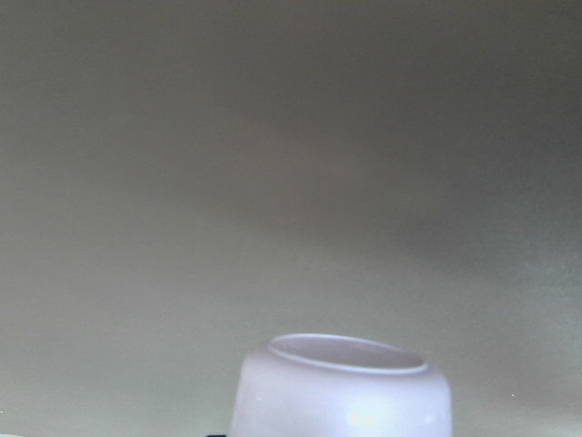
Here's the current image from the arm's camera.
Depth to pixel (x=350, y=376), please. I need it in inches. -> ~3.7in.
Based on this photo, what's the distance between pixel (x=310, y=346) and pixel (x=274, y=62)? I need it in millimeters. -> ~69mm.
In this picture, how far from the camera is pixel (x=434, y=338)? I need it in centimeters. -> ~23.4cm.
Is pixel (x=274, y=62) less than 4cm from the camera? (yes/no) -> No.
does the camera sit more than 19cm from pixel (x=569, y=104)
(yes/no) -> No.
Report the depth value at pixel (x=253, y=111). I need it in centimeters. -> ~10.7cm.
